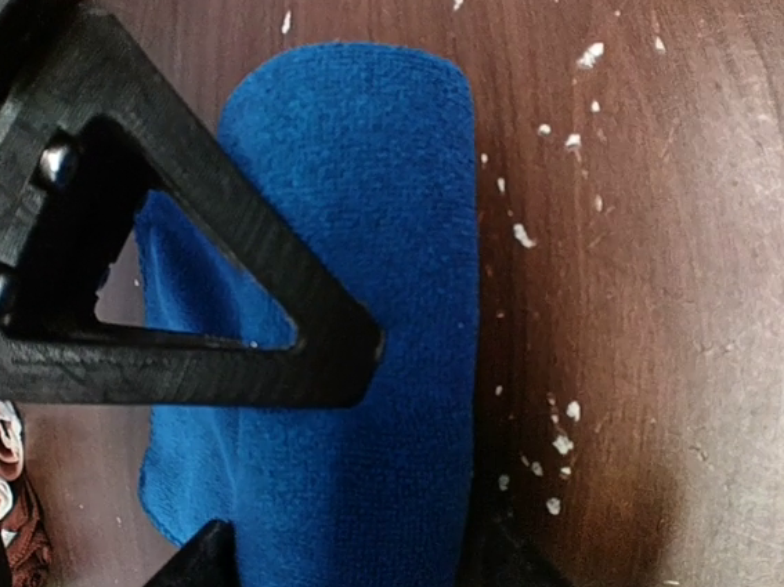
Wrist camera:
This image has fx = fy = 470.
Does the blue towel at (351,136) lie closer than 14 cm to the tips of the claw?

yes

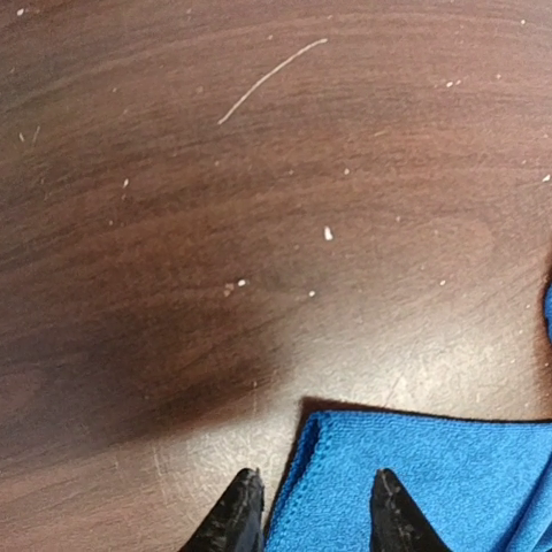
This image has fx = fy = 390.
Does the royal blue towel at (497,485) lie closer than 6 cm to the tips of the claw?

no

